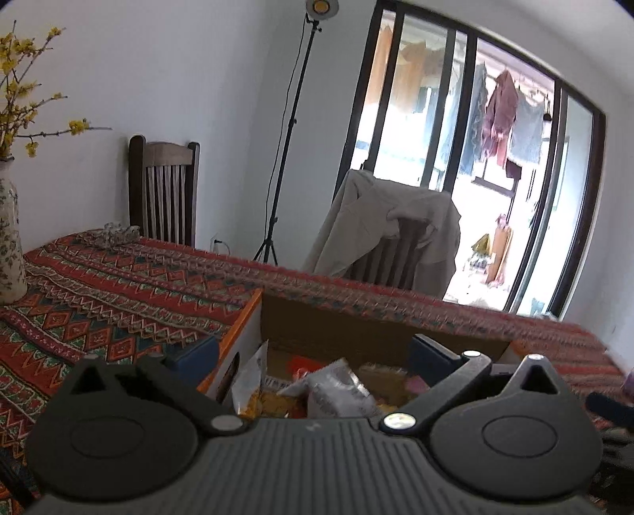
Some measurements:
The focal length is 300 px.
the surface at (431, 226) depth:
1.053 m
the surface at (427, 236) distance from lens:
1.064 m
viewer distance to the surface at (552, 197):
1.781 m
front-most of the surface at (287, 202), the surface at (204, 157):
The surface at (204, 157)
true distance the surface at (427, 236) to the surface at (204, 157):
0.959 m
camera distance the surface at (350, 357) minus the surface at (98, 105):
-0.119 m
